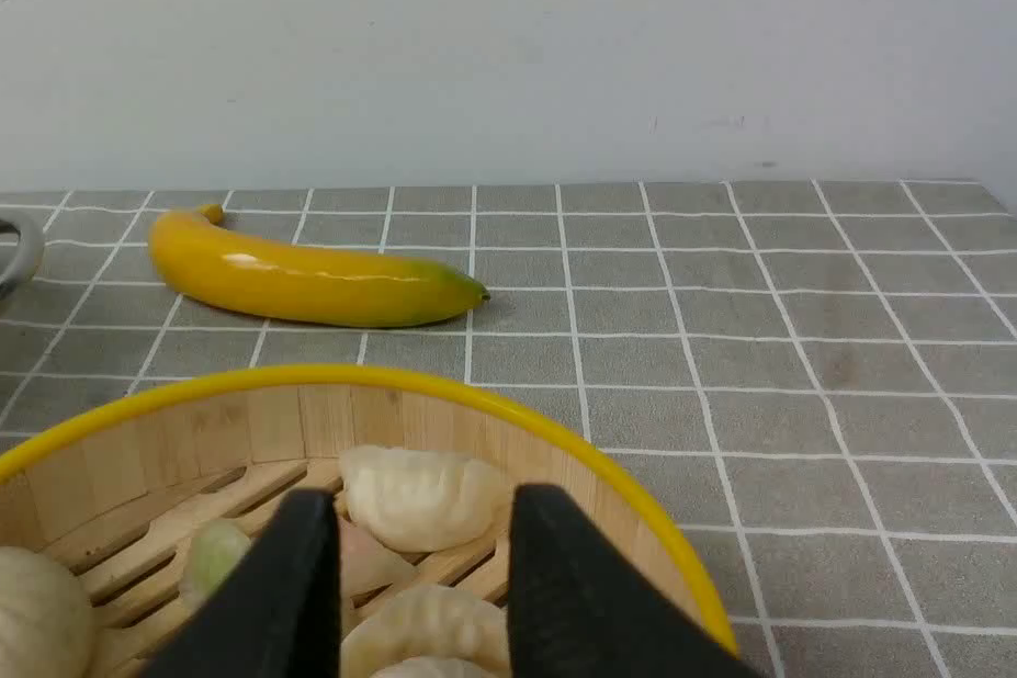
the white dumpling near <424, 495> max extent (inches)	2
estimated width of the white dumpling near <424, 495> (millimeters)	32
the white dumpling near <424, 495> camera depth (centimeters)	30
